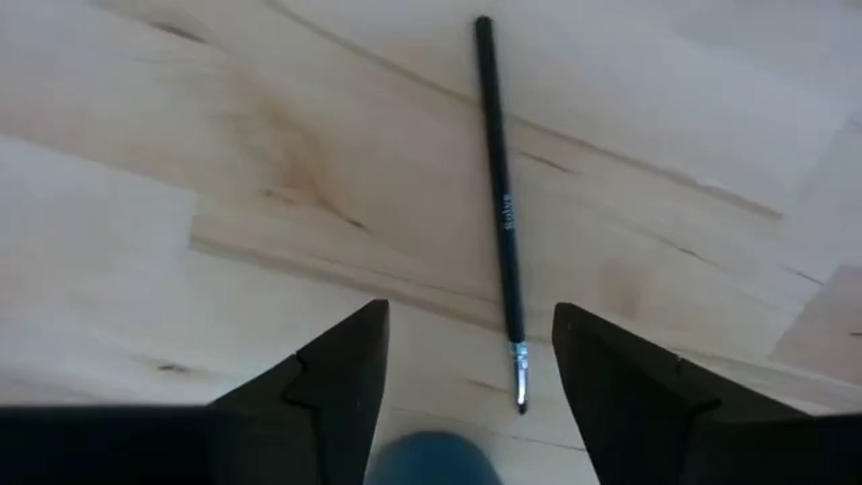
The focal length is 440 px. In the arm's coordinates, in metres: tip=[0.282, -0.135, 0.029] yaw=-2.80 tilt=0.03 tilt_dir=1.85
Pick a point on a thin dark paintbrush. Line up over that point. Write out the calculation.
Thin dark paintbrush: at (501, 202)
Where the gripper would land: (463, 254)
Offset right in the picture ≈ 0.012 m
Offset up in the picture ≈ 0.018 m
Picture right, in the arm's axes = (cos(yaw), sin(yaw)) = (cos(-2.80), sin(-2.80)) = (-0.942, -0.335)
Picture up, in the arm's axes = (-sin(yaw), cos(yaw)) = (0.335, -0.942)
Move = offset right × picture right + offset up × picture up = 0.012 × (-0.942, -0.335) + 0.018 × (0.335, -0.942) = (-0.005, -0.021) m
Target = tip + move = (0.282, -0.135) + (-0.005, -0.021) = (0.277, -0.156) m
Length of the move = √((-0.005)² + (-0.021)²) = 0.022 m
Already lined up (within 0.02 m)? 0.022 ≥ 0.02, so no
